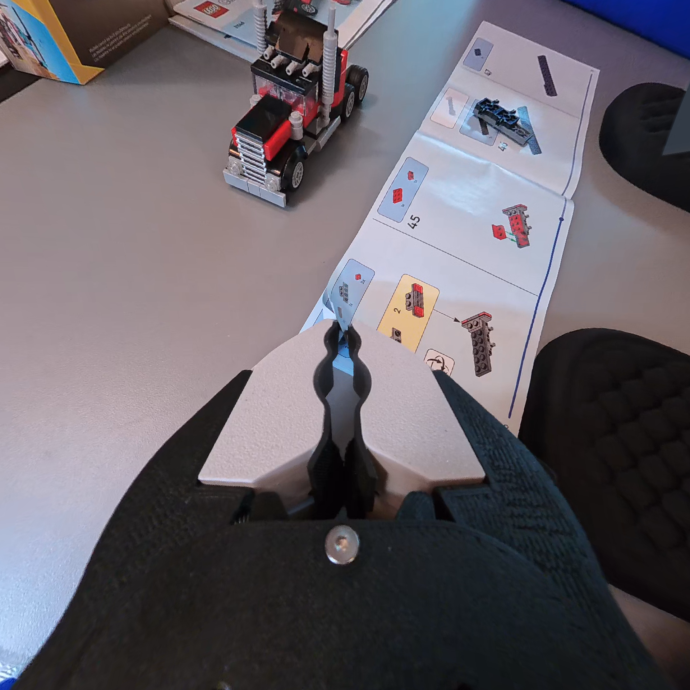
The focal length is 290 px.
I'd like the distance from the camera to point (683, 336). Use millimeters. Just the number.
186
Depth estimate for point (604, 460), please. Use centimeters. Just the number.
13.3
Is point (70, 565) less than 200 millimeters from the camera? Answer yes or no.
yes
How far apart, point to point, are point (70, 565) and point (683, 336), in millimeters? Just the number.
344
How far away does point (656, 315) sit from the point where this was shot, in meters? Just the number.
0.189
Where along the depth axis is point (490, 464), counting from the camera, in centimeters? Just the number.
6.6
